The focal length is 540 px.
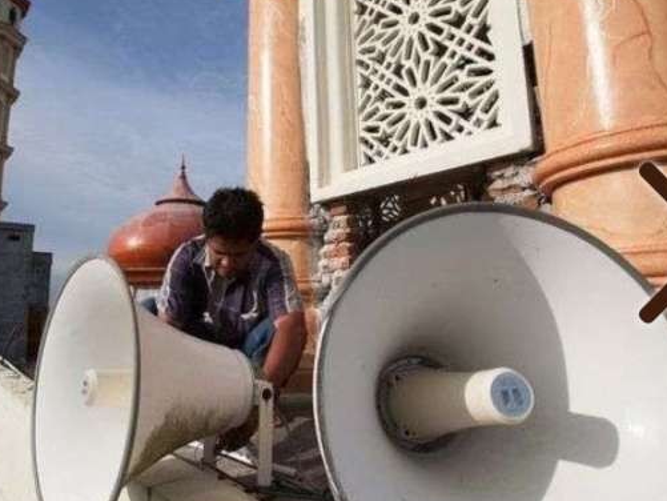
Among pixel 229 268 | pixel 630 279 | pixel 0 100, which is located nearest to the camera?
pixel 630 279

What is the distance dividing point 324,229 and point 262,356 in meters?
2.61

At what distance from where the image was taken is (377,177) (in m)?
4.19

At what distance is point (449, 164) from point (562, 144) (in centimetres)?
130

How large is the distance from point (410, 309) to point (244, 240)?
0.91 metres

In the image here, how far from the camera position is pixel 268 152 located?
15.7ft

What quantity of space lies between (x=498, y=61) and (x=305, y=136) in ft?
5.95

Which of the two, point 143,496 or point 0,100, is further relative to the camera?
point 0,100

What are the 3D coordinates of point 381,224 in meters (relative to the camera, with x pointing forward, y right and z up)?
(4.82, 0.42, 0.23)

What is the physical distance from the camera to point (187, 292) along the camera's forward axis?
220 centimetres

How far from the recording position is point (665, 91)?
217cm

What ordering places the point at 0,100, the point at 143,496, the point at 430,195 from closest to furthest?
the point at 143,496 → the point at 430,195 → the point at 0,100

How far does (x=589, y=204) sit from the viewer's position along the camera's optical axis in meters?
2.29

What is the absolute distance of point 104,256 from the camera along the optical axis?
4.52 ft

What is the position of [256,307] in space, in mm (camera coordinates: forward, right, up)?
(2193, -317, -232)

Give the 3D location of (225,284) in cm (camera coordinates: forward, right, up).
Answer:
(220, -45, -14)

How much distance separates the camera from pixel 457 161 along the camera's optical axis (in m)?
3.65

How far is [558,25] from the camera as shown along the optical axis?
2.50 meters

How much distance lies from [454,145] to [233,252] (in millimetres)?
2188

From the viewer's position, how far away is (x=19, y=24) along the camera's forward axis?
103 feet

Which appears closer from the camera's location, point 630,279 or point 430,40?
point 630,279

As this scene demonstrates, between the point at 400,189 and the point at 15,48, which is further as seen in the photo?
the point at 15,48

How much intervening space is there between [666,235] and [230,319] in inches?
67.9
